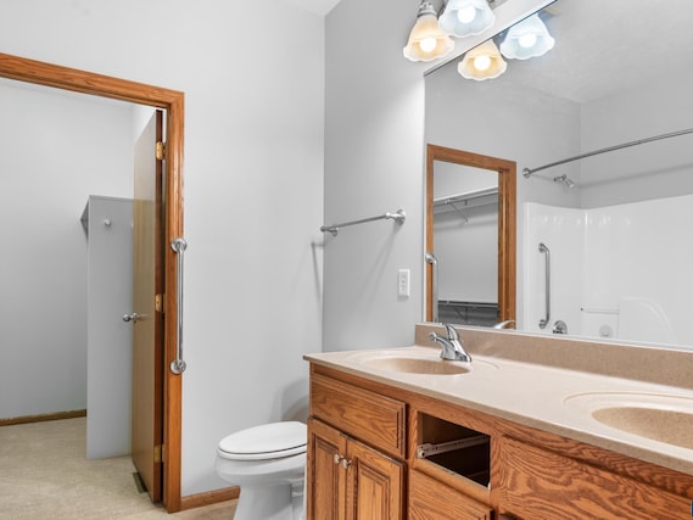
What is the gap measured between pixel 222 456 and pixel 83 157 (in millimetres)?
3149

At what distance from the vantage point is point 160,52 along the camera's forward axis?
2.28 metres

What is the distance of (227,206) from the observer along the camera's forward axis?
2.43 metres

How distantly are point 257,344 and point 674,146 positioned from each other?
1.97m

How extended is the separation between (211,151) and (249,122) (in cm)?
26

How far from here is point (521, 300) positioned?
5.32 ft

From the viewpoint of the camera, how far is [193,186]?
2341mm

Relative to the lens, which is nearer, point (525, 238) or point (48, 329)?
point (525, 238)

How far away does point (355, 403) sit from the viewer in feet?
4.83

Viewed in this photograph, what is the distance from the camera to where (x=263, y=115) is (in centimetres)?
255

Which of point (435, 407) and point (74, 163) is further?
point (74, 163)

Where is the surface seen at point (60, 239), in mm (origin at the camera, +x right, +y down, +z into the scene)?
(-2317, -168, 3950)

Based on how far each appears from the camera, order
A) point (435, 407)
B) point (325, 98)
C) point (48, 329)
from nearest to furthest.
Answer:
point (435, 407)
point (325, 98)
point (48, 329)

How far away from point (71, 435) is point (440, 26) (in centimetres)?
353

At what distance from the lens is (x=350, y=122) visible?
8.12 feet

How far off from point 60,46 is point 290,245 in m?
1.34

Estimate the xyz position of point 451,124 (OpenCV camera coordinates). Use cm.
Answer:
(42, -54, 191)

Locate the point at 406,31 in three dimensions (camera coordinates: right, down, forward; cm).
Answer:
(26, -100, 209)

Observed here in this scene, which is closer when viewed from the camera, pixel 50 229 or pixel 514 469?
pixel 514 469

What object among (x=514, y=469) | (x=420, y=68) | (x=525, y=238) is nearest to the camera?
(x=514, y=469)

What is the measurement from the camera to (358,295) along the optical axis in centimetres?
239

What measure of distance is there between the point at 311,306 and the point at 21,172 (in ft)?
9.03

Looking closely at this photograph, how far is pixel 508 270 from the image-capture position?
1690 mm
